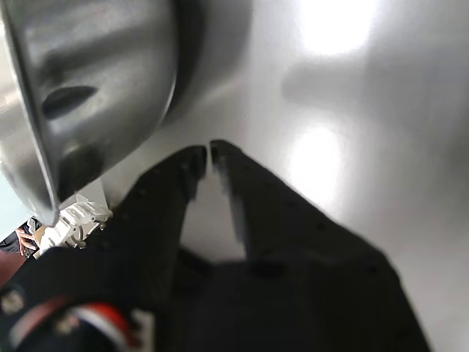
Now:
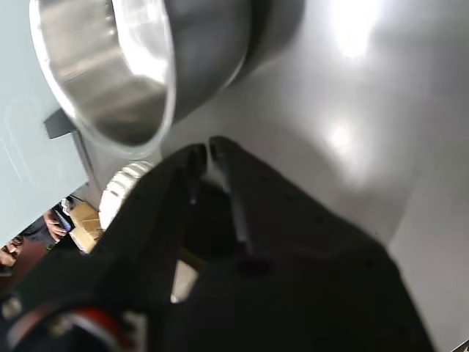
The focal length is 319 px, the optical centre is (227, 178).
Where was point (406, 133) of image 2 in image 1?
[387, 205]
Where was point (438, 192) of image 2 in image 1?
[423, 273]
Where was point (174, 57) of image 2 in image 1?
[36, 131]
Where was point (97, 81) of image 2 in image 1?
[24, 118]
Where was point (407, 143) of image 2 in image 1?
[387, 216]
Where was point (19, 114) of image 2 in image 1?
out of view
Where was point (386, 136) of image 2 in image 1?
[359, 206]
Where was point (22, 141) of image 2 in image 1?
out of view
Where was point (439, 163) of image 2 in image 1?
[428, 243]
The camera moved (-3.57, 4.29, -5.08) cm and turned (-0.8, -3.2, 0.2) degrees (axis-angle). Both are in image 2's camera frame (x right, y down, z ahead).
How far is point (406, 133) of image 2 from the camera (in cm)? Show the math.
Match in image 1: (387, 205)
Lens distortion: too large to triangulate
Estimated depth: about 19.1 cm
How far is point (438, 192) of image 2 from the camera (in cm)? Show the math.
Match in image 1: (423, 273)
Lens distortion: too large to triangulate
Estimated depth: about 19.3 cm
